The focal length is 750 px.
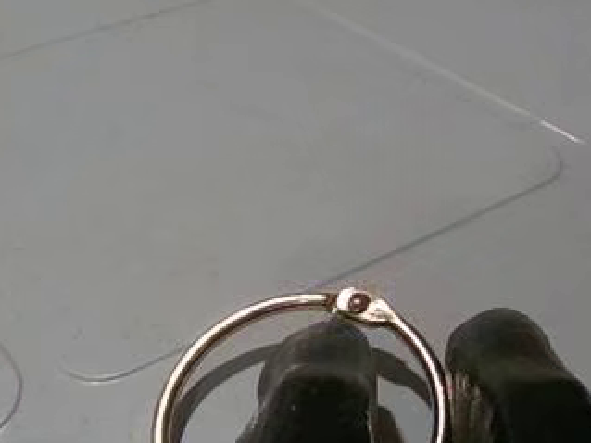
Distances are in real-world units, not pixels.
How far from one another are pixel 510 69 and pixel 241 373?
112 millimetres

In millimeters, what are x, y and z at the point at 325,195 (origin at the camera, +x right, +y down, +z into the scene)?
(6, -5, 152)

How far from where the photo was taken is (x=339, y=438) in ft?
0.227

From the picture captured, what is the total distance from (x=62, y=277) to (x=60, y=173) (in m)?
0.032

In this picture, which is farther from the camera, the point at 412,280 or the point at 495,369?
the point at 412,280

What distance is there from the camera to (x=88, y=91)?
0.187 metres

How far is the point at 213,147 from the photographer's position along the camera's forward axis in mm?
166

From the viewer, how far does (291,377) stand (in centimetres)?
8.3

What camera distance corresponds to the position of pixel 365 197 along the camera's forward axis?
5.94 inches

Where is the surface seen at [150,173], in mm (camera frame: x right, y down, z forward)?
(-30, -10, 160)

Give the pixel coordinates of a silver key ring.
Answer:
[347,303]

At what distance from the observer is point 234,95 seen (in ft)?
0.600

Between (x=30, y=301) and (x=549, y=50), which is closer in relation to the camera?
(x=30, y=301)

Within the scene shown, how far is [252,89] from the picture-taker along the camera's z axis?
185mm

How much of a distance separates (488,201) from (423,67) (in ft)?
0.176

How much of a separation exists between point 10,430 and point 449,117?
112 mm

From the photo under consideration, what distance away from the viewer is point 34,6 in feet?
0.741

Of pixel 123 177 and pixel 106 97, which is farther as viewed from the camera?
pixel 106 97
